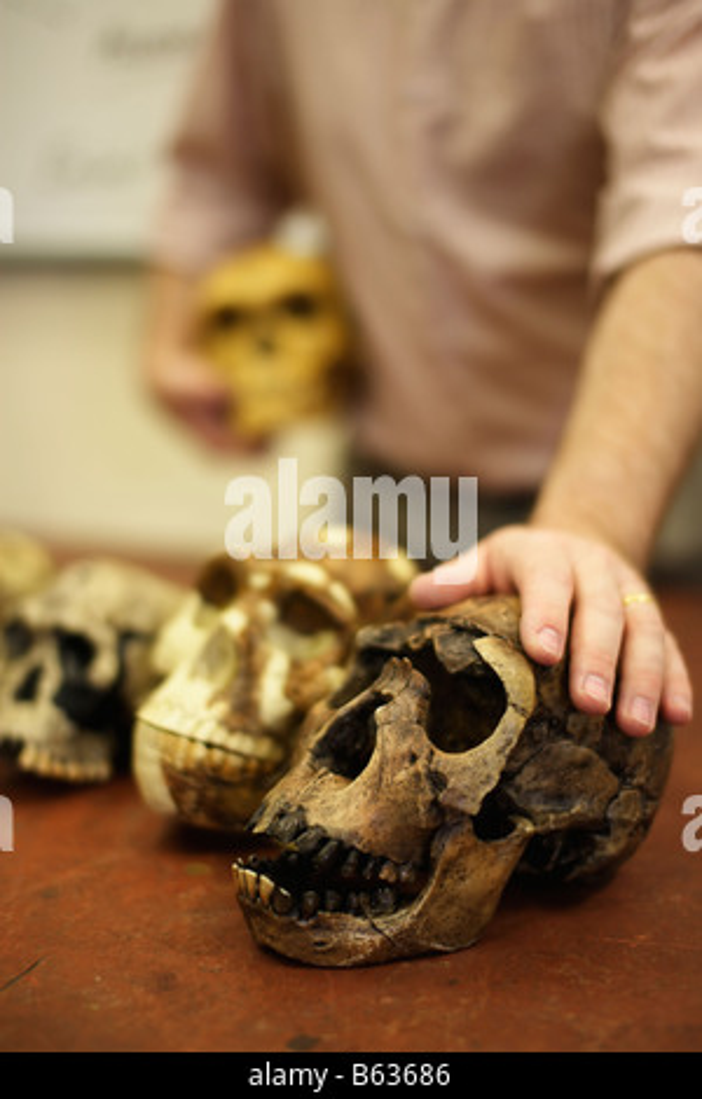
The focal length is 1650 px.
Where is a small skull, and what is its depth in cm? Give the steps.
Position in the image: (441, 793)
Opposite edges: (244, 910), (665, 728)
Apparent span = sqrt((665 - 244)^2 + (910 - 728)^2) = 459 px
Real span ≈ 18.0 cm
Distance = focal length * real span / apparent span = 1650 * 18.0 / 459 = 64.7 cm
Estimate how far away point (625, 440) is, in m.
0.763
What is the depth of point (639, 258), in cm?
79.5
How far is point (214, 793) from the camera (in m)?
0.721
